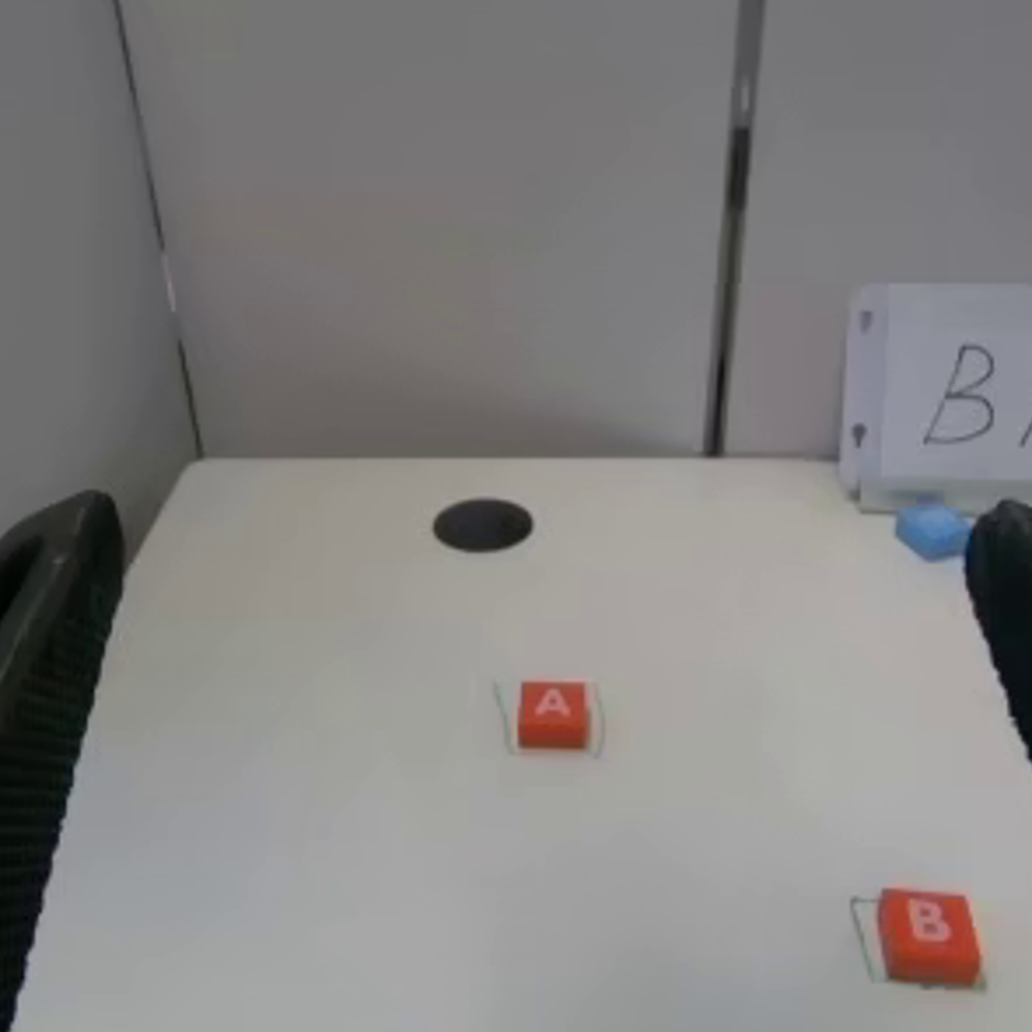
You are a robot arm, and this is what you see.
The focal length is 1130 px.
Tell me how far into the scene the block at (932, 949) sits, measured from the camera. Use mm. 396
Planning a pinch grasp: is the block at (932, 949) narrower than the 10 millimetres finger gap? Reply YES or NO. NO
